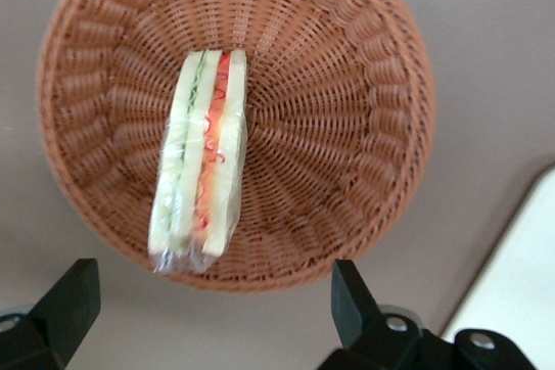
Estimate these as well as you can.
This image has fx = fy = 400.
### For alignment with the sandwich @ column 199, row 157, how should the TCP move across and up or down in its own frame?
It's 1.9 cm left and 2.2 cm up.

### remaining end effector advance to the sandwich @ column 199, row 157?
That'd be 10.4 cm.

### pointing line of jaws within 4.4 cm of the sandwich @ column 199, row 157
yes

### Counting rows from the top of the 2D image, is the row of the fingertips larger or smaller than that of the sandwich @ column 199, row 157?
The row number is larger for the fingertips.

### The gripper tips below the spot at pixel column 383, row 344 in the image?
No.

